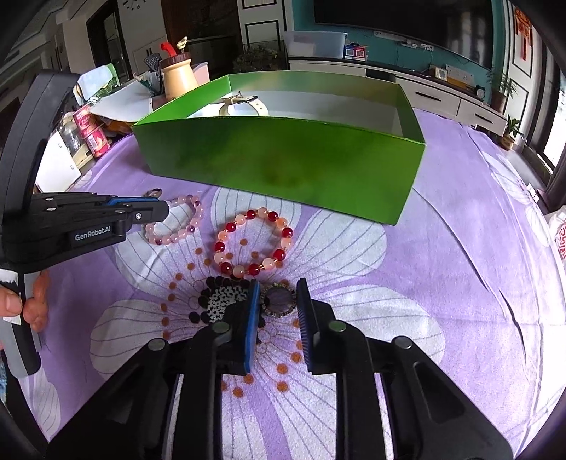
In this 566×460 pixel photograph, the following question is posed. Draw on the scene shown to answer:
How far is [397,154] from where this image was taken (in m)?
0.11

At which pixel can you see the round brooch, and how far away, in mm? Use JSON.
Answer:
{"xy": [278, 300], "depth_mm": 128}

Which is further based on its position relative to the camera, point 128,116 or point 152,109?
point 152,109

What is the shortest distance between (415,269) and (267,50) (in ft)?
6.66

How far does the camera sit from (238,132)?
14.6 cm

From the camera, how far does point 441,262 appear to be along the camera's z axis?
13.1 centimetres

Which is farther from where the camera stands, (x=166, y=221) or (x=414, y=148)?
(x=166, y=221)

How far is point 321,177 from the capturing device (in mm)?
151

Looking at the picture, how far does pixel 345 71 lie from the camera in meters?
1.29

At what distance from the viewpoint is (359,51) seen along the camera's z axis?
3.931 feet

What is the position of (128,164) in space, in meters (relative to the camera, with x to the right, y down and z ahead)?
(-0.240, -0.103, 0.272)

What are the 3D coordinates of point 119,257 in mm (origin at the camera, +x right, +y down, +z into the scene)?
(-146, 24, 158)

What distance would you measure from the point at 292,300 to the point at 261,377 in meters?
0.05

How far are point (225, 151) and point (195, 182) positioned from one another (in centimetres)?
6.7

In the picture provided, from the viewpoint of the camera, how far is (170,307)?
0.13 metres

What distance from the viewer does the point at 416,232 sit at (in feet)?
0.50

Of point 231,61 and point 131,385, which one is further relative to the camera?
point 231,61

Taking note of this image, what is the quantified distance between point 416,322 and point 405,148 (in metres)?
0.11
